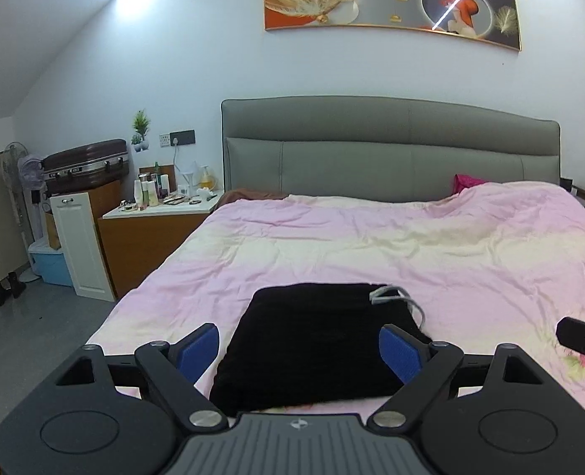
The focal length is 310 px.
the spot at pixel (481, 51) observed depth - 1.268 meters.
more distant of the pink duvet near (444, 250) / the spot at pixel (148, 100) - The spot at pixel (148, 100).
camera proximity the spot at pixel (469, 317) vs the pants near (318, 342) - The pants near (318, 342).
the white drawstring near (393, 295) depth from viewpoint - 0.545 meters.
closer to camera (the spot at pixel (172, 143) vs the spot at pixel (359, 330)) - The spot at pixel (359, 330).
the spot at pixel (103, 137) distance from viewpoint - 1.793 meters.
